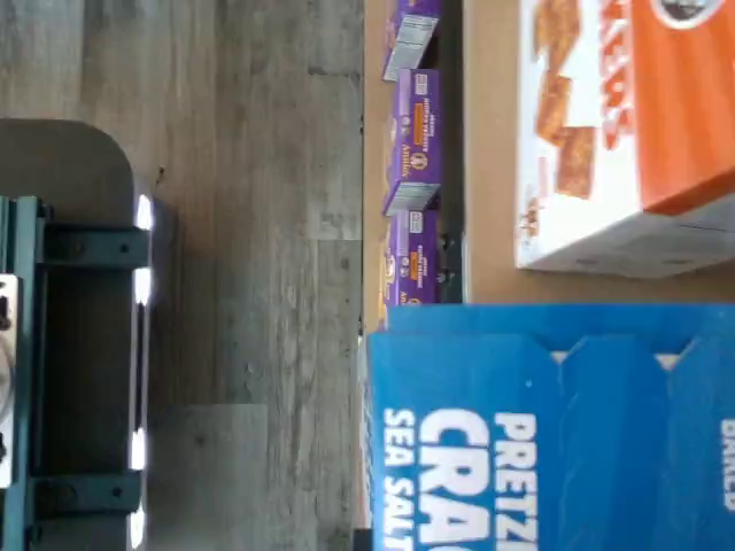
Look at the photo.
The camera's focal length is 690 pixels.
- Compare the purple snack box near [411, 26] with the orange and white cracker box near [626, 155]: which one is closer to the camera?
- The orange and white cracker box.
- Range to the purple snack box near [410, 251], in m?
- 0.796 m.
